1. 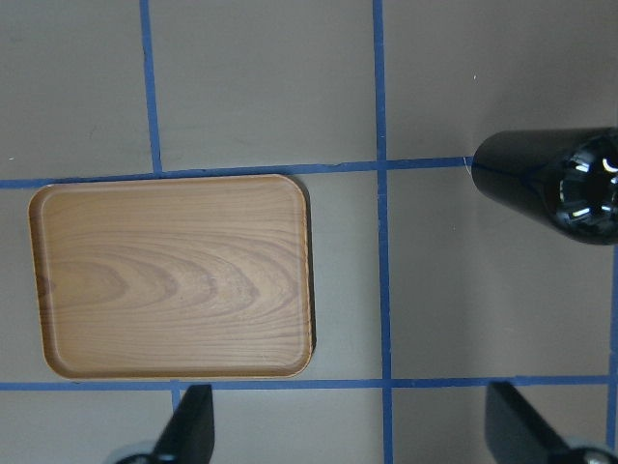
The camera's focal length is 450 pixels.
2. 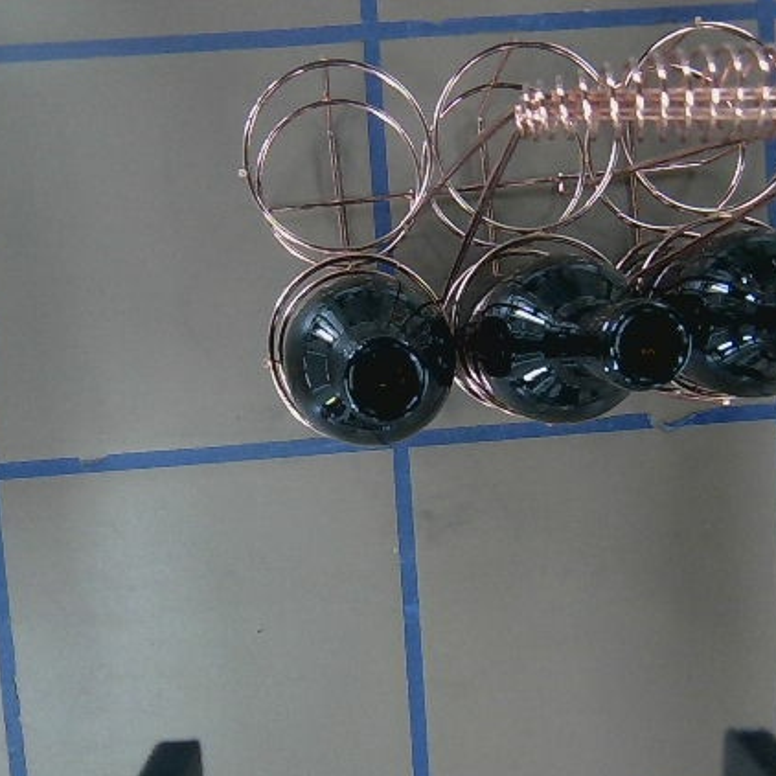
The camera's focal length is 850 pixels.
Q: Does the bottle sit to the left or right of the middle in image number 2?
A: right
